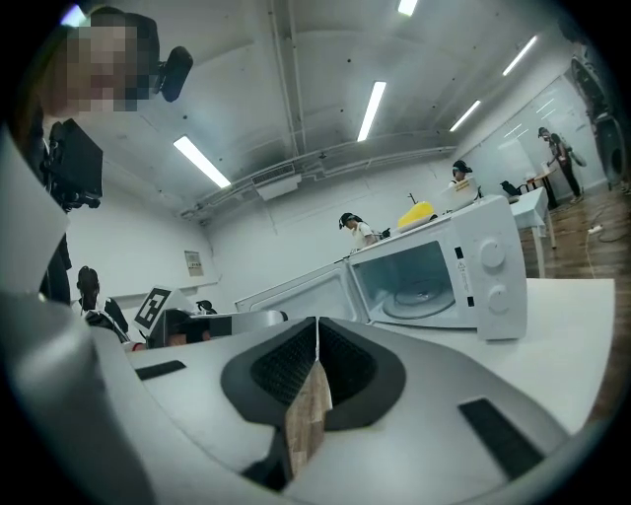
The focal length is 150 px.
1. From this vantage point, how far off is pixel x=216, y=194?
9.7 feet
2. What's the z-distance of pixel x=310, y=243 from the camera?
11.6 feet
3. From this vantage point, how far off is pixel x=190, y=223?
10.3 feet
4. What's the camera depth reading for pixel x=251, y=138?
7.4 feet
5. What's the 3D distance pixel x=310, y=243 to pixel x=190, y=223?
10.3 feet
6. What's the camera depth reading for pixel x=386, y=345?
0.2 feet
